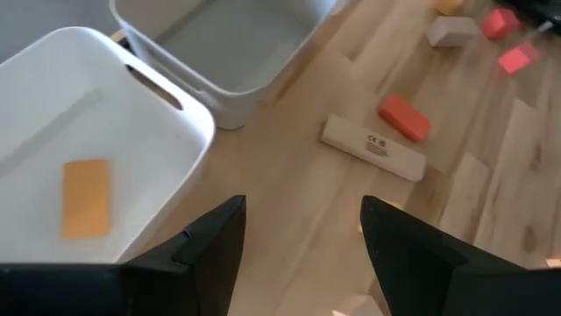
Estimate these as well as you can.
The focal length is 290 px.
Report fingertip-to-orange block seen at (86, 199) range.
199 millimetres
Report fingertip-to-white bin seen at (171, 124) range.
199 millimetres
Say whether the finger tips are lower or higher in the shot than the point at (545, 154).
lower
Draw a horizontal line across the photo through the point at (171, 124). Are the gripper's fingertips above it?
no
